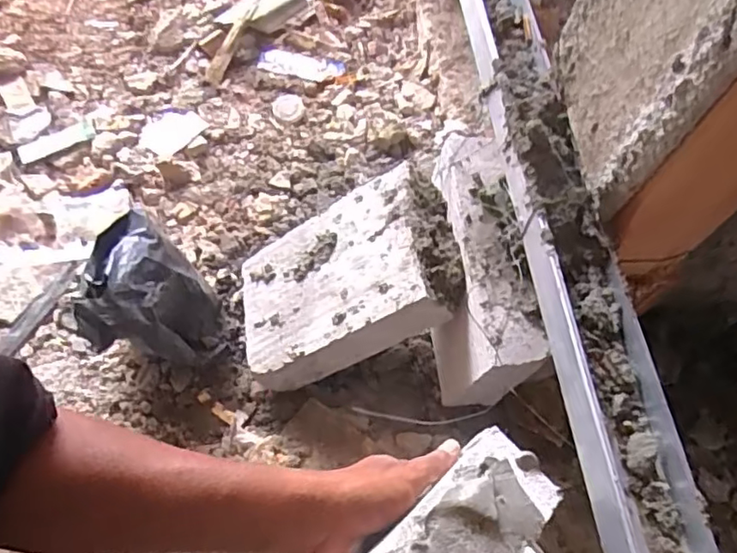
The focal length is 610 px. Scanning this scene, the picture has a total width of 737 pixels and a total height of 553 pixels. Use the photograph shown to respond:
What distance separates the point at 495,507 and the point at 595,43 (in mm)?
417

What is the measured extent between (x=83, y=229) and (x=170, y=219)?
0.129m

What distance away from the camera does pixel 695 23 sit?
17.26 inches

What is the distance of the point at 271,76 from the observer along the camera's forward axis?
1133 mm

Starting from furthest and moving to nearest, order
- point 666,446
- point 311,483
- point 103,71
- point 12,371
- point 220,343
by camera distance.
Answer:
point 103,71 → point 220,343 → point 666,446 → point 311,483 → point 12,371

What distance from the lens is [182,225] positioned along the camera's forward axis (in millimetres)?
964

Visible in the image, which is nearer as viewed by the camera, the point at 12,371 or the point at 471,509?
the point at 12,371

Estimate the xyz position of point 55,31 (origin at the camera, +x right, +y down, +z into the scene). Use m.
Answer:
(-0.562, -0.439, 1.079)

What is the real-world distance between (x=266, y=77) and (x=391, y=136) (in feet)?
0.866

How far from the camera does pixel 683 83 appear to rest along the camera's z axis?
43.9cm

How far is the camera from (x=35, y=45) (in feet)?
3.468

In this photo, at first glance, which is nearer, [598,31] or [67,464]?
[67,464]

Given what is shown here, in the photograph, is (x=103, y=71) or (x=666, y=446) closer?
(x=666, y=446)

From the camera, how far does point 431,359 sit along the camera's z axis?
2.837 feet

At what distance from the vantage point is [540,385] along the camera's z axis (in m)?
0.807

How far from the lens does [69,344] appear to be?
2.742 ft

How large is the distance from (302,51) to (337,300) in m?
0.627

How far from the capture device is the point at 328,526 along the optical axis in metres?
0.414

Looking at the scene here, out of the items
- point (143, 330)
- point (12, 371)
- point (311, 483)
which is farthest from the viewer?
point (143, 330)

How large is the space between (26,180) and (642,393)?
92.0cm

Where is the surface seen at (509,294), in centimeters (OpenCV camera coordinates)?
(15.8, 2.0, 69.1)

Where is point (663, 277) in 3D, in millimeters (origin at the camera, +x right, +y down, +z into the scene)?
(307, 1, 641)

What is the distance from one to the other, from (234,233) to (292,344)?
271mm
